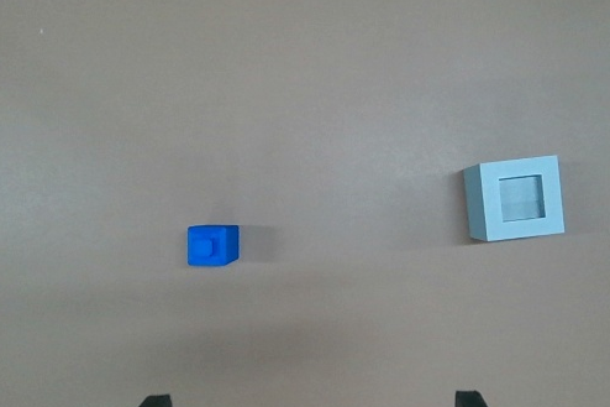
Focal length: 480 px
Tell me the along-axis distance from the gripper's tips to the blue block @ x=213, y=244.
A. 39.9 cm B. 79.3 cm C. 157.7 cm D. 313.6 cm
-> A
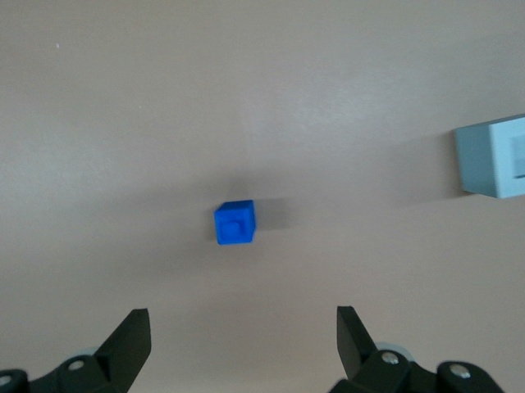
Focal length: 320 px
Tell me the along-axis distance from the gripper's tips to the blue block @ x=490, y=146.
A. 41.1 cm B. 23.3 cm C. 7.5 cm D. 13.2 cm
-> B
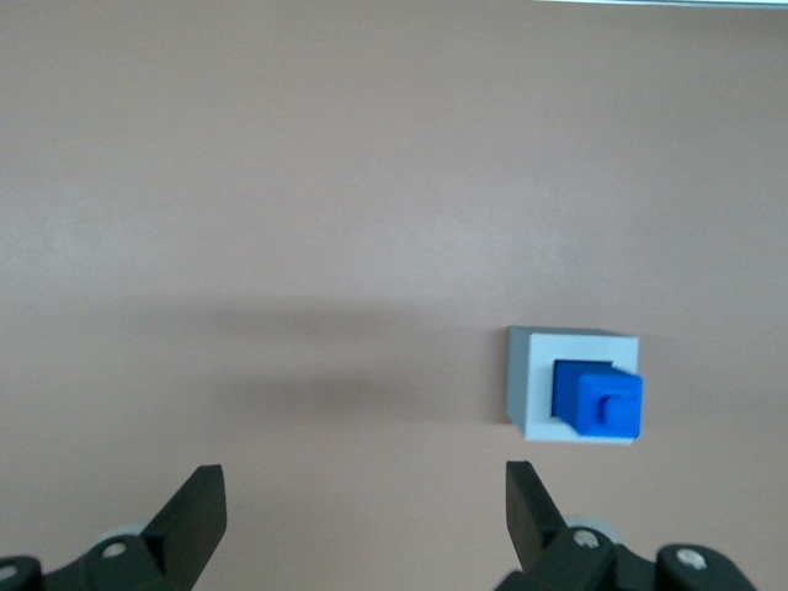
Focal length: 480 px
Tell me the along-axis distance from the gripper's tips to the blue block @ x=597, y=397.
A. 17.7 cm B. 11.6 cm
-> A
